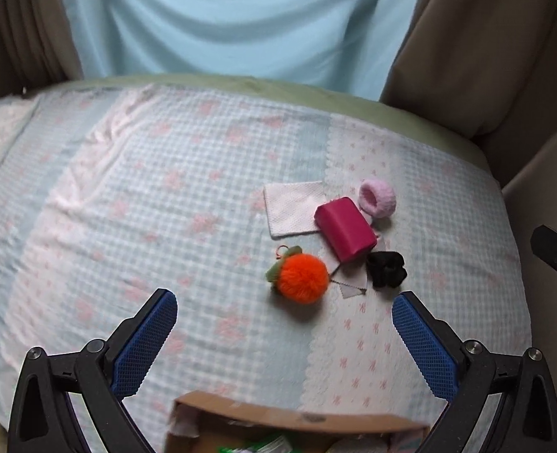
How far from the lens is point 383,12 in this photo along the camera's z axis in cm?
52.7

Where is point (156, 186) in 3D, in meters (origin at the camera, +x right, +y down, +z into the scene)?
(-0.225, -0.073, 0.434)

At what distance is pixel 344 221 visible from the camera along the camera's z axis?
0.39 metres

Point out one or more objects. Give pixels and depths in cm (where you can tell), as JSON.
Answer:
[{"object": "magenta pouch", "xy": [346, 229], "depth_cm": 38.8}, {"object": "white folded cloth", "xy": [290, 208], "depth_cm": 43.8}, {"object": "black scrunchie", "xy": [388, 271], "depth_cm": 36.5}, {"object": "orange pom-pom", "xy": [302, 279], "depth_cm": 33.1}, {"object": "small grey cloth", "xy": [353, 289], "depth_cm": 38.8}, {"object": "pink band", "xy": [378, 197]}]

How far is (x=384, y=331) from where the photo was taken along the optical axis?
360mm

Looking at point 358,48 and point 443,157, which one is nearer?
point 443,157

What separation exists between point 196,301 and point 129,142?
14.84 inches

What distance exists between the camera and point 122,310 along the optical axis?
13.16 inches

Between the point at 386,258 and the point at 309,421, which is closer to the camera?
the point at 309,421

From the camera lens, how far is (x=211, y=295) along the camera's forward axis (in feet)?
1.20

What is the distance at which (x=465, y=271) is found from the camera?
1.344 feet

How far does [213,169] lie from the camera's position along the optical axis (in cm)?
46.2

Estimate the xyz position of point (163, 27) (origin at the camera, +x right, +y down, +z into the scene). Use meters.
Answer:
(-0.417, -0.698, 0.637)

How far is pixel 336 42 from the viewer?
663mm

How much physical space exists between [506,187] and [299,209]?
81.7 centimetres

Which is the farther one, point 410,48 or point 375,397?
point 410,48

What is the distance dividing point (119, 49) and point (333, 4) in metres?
0.82

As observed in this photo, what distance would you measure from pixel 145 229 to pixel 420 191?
54.1 centimetres
